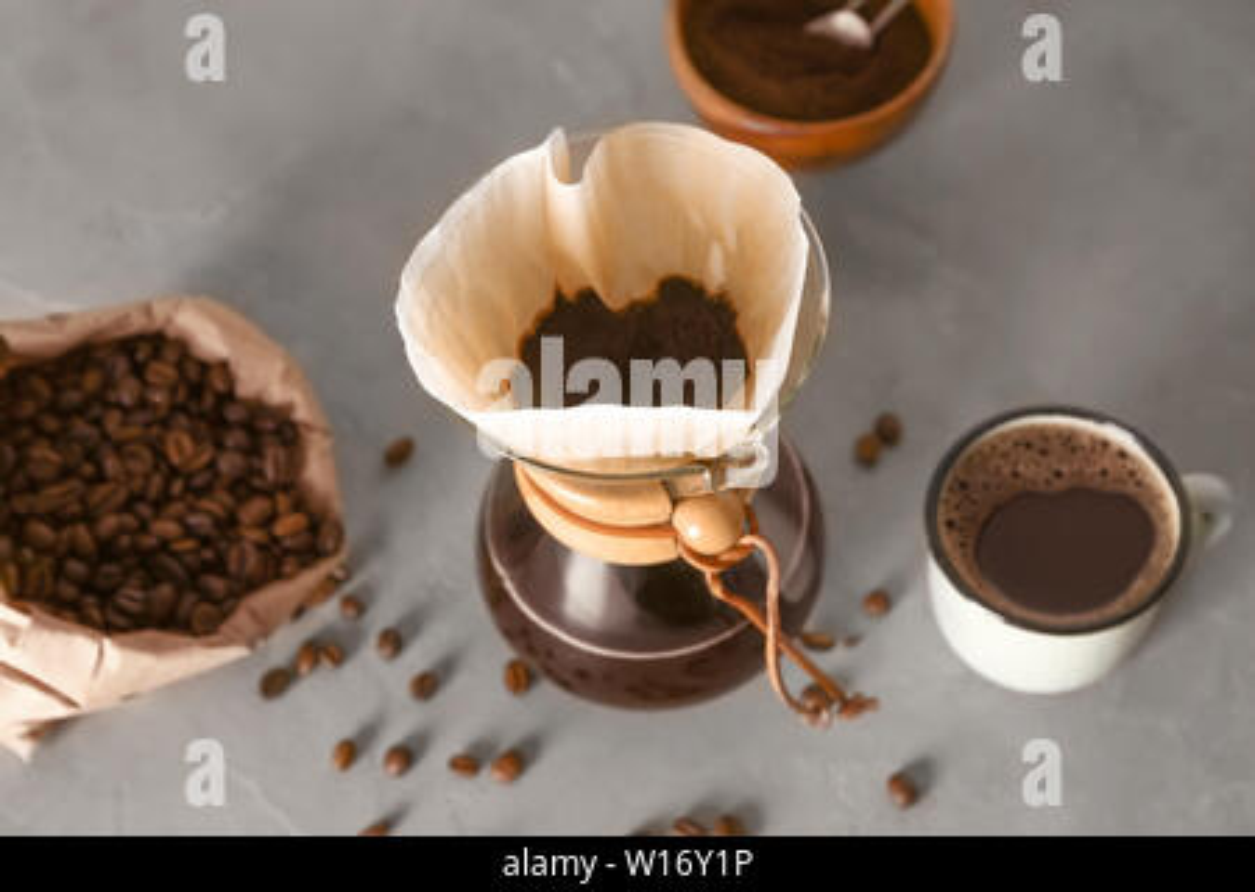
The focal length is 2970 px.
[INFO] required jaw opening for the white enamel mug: 92 millimeters
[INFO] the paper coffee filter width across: 124 millimeters
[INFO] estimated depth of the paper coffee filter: 912 millimeters
